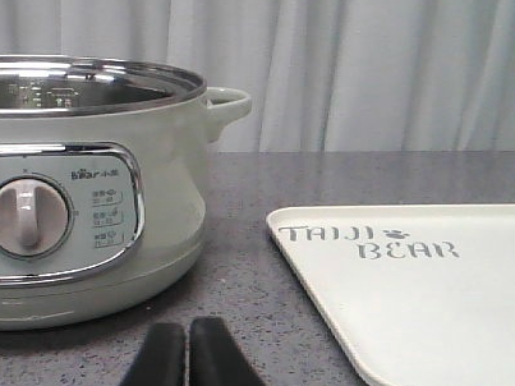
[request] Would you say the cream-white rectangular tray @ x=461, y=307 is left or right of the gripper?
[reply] That's right.
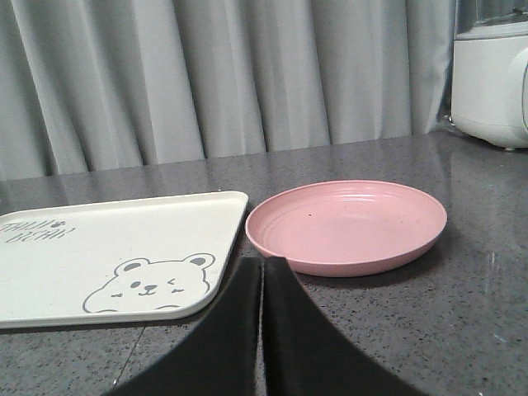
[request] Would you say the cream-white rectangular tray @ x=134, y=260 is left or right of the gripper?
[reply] That's left.
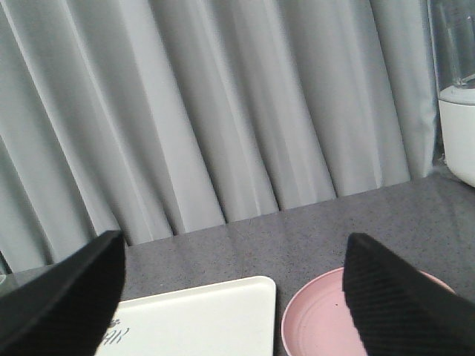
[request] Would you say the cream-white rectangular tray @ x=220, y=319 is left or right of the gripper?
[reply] That's left.
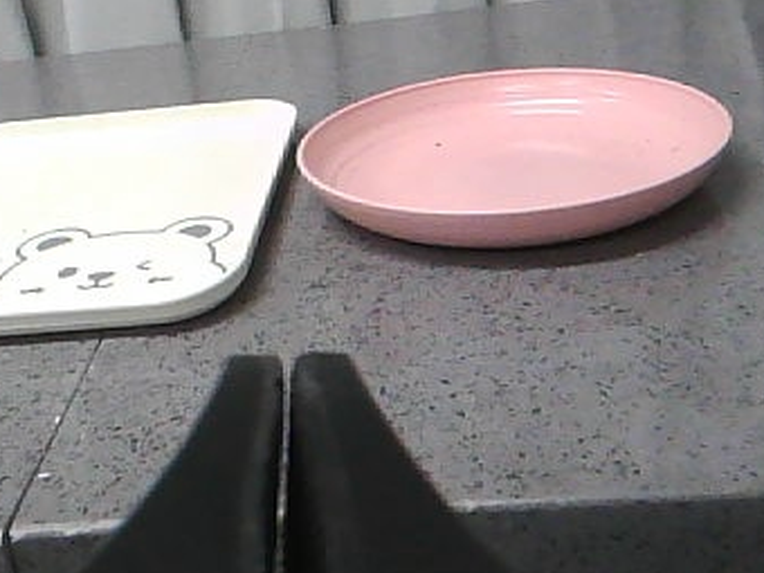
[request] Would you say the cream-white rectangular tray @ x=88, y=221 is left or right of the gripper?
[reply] That's left.
